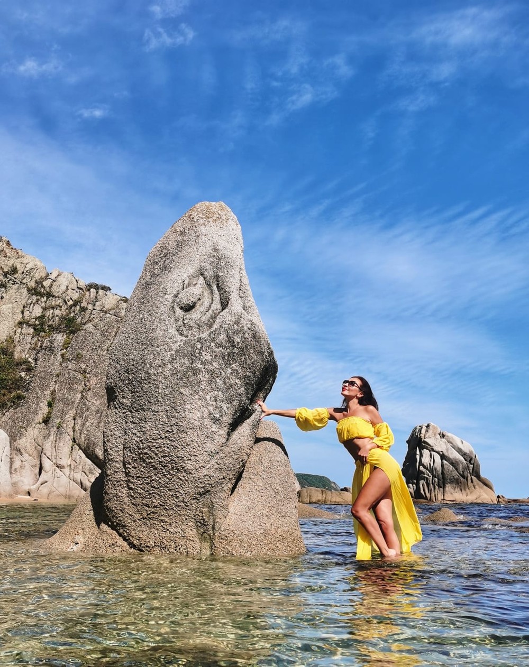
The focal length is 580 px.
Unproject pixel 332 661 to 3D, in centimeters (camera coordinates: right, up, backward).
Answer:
(42, -205, -365)

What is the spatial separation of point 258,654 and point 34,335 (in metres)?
30.9

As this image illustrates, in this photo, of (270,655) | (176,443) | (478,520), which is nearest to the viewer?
(270,655)

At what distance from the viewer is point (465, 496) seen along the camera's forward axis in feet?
112

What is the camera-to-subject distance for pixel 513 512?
80.5 feet

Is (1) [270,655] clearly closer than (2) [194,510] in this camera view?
Yes

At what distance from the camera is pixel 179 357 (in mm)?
7898

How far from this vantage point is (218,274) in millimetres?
8711

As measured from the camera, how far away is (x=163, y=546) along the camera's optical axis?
7.83 meters

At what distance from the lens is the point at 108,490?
26.3 feet

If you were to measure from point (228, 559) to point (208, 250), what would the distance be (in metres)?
4.42

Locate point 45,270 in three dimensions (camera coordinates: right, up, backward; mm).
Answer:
(-13066, 3767, -34844)

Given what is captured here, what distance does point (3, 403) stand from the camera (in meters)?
29.4

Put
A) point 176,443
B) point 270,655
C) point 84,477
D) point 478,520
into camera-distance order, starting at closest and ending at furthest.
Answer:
1. point 270,655
2. point 176,443
3. point 478,520
4. point 84,477

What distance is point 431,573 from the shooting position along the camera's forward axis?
676 cm

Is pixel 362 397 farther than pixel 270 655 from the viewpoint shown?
Yes

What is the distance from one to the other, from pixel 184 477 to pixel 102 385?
2336 cm

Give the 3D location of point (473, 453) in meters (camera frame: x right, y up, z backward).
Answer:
(12.57, -7.23, -35.12)

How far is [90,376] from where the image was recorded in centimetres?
3022

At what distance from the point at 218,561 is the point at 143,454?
1680 millimetres

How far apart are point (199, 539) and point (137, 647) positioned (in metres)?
4.07

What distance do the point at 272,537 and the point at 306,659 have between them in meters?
4.42
